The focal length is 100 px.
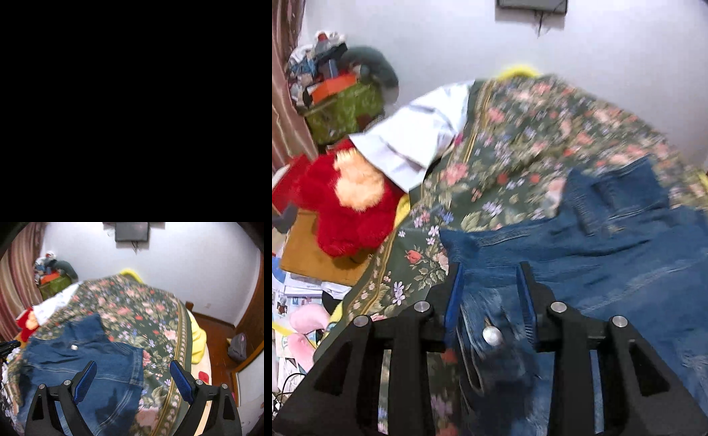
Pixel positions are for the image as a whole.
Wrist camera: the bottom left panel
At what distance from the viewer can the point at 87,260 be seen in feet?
3.618

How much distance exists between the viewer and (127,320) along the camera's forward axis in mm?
367

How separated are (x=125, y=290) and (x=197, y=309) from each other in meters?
1.350

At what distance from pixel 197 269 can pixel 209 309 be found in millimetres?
726

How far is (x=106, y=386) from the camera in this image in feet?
0.719

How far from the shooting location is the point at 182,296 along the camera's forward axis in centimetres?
129.4

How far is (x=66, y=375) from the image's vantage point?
24.3 centimetres

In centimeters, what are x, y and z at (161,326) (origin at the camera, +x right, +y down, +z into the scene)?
(10.5, -2.4, 37.2)

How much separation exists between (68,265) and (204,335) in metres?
1.801

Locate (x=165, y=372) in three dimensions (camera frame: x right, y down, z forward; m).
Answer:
(0.088, 0.107, 0.250)

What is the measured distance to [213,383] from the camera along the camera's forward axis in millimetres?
684

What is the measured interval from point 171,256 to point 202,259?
442mm

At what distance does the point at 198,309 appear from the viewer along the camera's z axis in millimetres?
1363

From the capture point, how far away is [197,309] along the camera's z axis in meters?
1.376

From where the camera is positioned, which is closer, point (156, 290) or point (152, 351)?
point (152, 351)

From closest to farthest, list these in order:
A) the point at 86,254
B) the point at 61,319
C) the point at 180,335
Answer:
the point at 180,335, the point at 61,319, the point at 86,254

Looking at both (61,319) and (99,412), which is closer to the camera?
(99,412)
